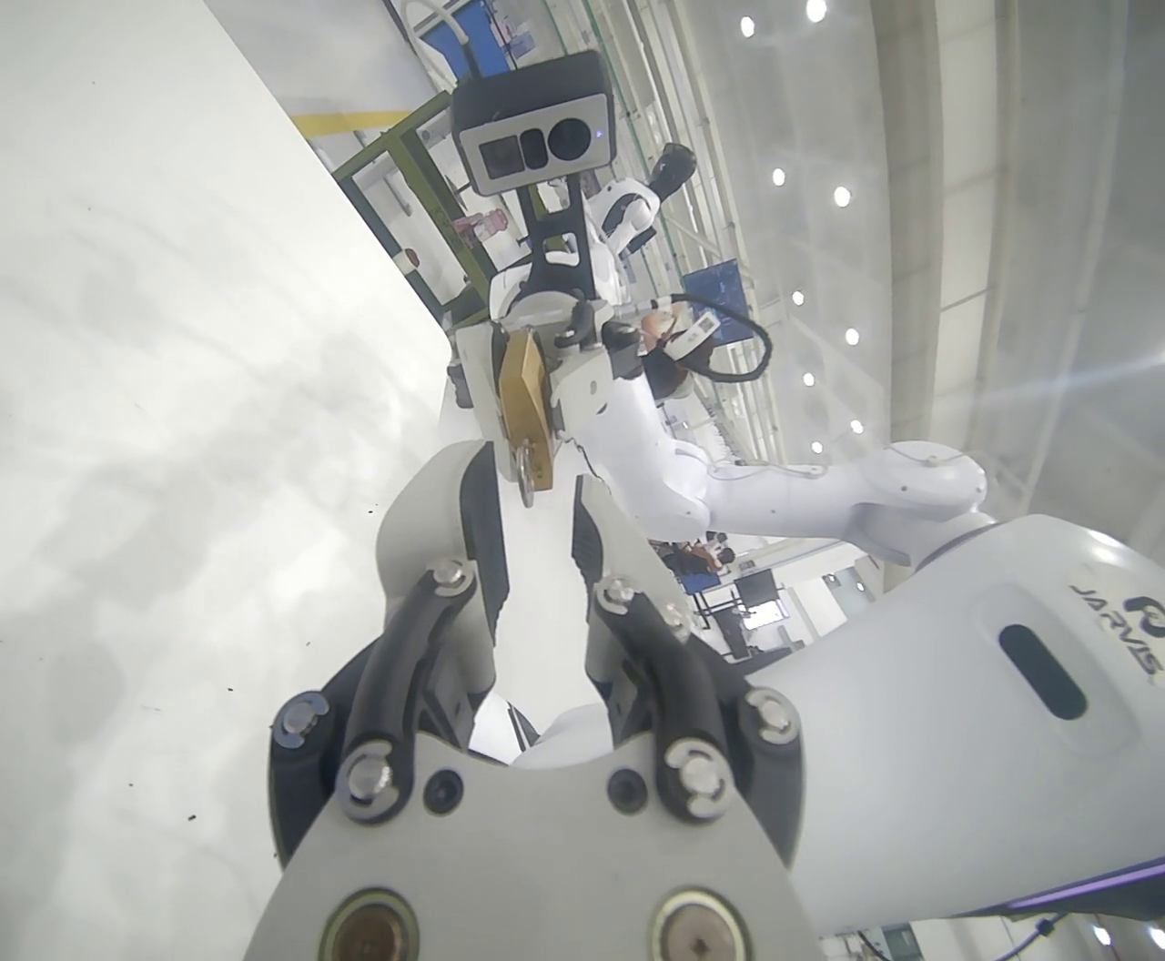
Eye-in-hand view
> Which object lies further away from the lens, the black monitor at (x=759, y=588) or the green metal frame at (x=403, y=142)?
the black monitor
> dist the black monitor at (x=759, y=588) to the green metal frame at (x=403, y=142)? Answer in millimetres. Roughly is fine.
approx. 5064 millimeters
